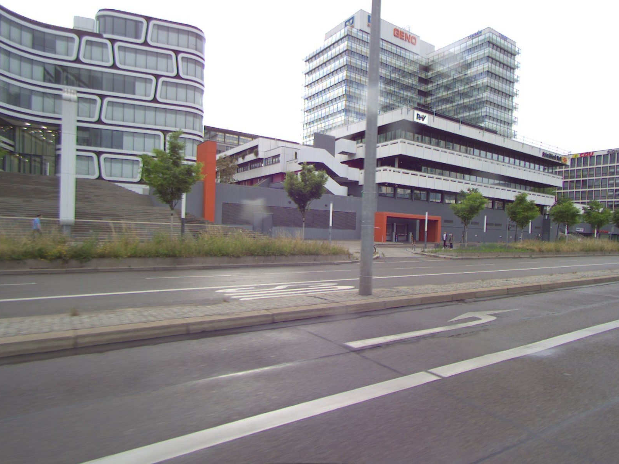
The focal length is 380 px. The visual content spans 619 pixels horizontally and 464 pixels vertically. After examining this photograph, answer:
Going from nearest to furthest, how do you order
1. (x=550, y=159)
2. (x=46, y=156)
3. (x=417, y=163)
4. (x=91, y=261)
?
(x=91, y=261) → (x=46, y=156) → (x=417, y=163) → (x=550, y=159)

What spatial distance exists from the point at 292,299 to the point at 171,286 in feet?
13.7

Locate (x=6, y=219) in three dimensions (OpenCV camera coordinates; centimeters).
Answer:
(-1938, -78, 2443)

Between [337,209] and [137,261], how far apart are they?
1369 inches

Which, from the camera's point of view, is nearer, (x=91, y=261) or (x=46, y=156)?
(x=91, y=261)

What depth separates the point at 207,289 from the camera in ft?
31.2

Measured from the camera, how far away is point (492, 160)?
6438cm

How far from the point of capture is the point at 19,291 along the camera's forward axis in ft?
29.2

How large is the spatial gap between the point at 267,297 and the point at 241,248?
1224 cm

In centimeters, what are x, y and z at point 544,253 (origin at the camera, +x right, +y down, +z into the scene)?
(2192, 189, 3545)

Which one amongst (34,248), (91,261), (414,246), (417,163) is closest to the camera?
(34,248)

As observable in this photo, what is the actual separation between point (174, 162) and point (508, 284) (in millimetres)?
15403

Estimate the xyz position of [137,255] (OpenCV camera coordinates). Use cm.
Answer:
(-742, 95, 1642)

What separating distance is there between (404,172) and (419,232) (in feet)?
30.2

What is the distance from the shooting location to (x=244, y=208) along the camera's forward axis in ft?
138

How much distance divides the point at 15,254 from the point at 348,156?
48118 millimetres

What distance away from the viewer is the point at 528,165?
7108 centimetres

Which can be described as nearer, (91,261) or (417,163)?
(91,261)

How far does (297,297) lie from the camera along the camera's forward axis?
7.54m

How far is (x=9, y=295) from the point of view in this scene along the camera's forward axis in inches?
326

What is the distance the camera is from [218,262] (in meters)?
17.8

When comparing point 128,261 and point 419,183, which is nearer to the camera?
point 128,261

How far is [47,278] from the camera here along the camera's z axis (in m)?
11.2
